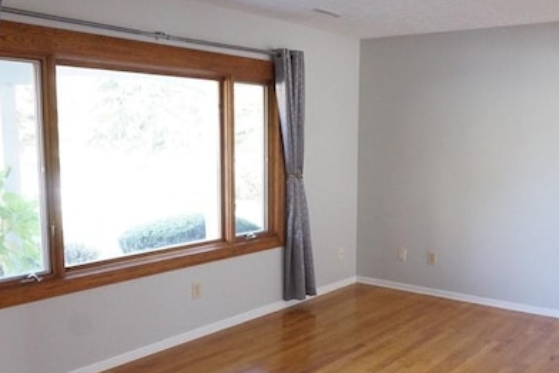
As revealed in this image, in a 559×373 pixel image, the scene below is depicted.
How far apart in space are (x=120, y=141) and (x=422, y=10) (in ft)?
7.51

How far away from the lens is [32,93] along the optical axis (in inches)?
140

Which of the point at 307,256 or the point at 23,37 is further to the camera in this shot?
the point at 307,256

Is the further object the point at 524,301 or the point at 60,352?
the point at 524,301

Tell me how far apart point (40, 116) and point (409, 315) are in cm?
316

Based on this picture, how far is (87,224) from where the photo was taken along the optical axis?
3.94 m

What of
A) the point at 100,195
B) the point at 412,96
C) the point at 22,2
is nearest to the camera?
the point at 22,2

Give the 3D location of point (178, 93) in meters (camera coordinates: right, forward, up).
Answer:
(-0.71, 4.49, 0.66)

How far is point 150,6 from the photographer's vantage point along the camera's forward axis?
404cm

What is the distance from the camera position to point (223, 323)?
466cm

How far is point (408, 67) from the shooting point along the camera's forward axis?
223 inches

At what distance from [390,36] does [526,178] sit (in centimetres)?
178

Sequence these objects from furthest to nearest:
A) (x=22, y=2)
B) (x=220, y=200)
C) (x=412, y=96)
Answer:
(x=412, y=96)
(x=220, y=200)
(x=22, y=2)

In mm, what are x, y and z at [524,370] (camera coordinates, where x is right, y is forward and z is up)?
(1538, 3775, -1160)

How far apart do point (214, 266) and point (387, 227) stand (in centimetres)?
202

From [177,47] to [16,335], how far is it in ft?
6.80

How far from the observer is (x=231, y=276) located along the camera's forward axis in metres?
4.74

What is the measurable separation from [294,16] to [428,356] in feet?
8.87

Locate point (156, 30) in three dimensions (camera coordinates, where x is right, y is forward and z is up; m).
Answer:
(-0.79, 4.08, 1.00)

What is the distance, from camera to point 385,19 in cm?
479

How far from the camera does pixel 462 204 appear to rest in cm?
541

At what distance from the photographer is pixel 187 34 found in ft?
14.1

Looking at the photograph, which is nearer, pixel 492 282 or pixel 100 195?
pixel 100 195
